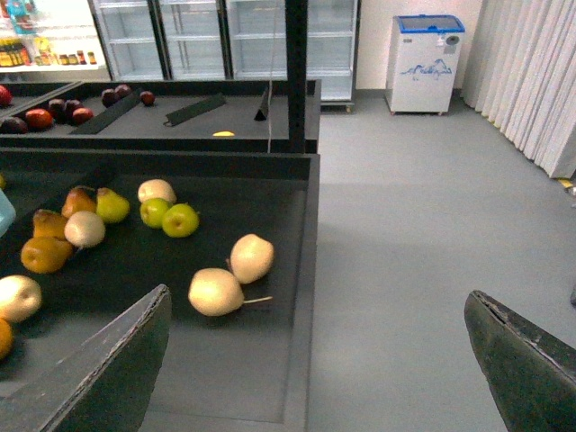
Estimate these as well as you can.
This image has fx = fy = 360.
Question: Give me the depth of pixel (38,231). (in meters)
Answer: 0.763 m

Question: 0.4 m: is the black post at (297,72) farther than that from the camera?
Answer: yes

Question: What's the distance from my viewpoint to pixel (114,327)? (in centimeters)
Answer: 7.9 cm

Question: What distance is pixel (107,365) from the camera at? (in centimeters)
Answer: 7.0 cm

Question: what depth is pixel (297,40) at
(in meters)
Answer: 0.887 m

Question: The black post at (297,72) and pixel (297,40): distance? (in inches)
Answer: 3.0 in

